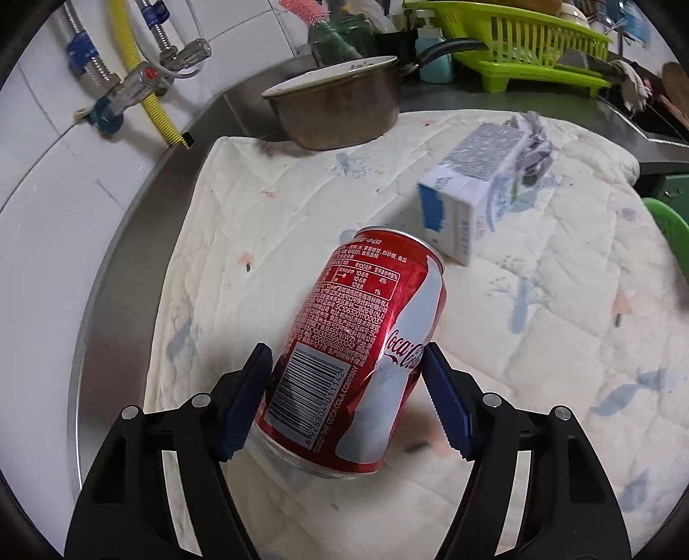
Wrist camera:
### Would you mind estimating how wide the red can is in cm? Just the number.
5.8

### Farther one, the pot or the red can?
pot

